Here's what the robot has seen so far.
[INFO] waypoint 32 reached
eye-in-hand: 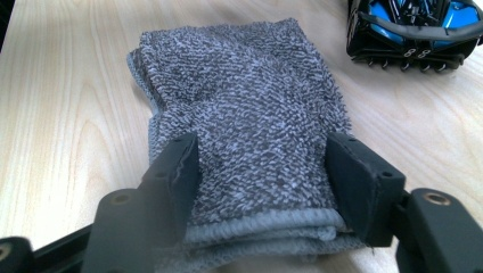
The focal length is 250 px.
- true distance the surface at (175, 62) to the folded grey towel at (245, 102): 6 cm
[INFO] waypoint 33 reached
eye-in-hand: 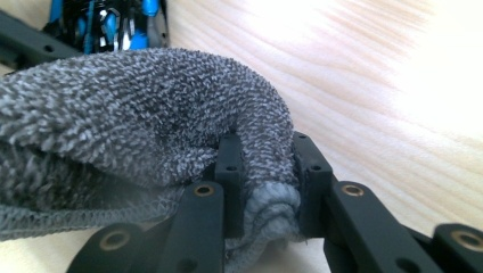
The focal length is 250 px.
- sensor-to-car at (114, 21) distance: 13 cm
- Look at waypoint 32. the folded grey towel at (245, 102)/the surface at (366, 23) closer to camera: The folded grey towel at (245, 102)
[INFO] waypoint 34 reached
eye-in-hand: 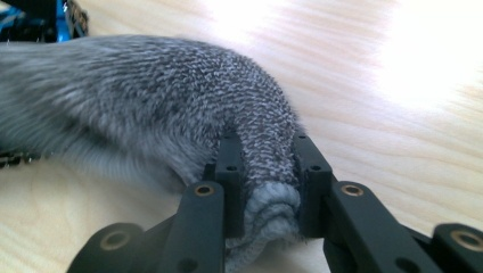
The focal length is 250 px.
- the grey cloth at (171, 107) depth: 10 cm
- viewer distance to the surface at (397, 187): 12 cm
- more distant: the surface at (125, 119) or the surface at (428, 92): The surface at (428, 92)
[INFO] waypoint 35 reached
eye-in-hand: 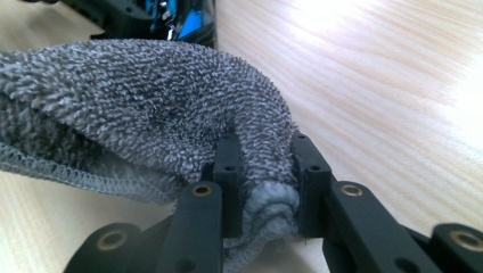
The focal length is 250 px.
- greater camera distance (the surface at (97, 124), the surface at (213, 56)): The surface at (213, 56)
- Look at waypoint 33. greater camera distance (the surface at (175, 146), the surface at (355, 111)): The surface at (355, 111)
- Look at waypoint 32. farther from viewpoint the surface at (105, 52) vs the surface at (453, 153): The surface at (105, 52)
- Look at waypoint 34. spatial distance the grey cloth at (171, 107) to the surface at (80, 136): 4 cm
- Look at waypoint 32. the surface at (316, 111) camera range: 11 cm
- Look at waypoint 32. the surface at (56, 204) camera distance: 13 cm
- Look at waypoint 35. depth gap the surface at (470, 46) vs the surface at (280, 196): 9 cm
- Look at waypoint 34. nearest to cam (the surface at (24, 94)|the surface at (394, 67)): The surface at (24, 94)
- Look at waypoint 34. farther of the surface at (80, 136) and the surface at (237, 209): The surface at (80, 136)
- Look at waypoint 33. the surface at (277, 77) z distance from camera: 15 cm
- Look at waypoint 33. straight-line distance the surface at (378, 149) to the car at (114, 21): 15 cm
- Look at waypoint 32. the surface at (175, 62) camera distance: 14 cm
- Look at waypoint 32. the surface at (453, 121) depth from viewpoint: 13 cm
